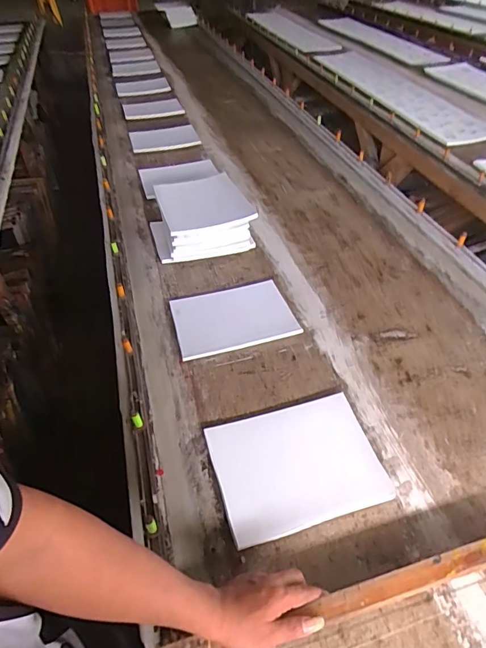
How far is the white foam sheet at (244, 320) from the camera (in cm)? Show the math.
Opposite edges: (175, 332), (289, 307)
Physical size ≈ 28.2 cm
Apparent size = √((289 − 175)² + (332 − 307)²) = 117 px
Focal length ≈ 420 px
Depth = focal length × physical size ÷ apparent size = 420 × 28.2 ÷ 117 = 101.2 cm
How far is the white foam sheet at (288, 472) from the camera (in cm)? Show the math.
Opposite edges: (220, 491), (371, 446)
Physical size ≈ 27.9 cm
Apparent size = √((371 − 220)² + (491 − 446)²) = 158 px
Depth = focal length × physical size ÷ apparent size = 420 × 27.9 ÷ 158 = 74.2 cm
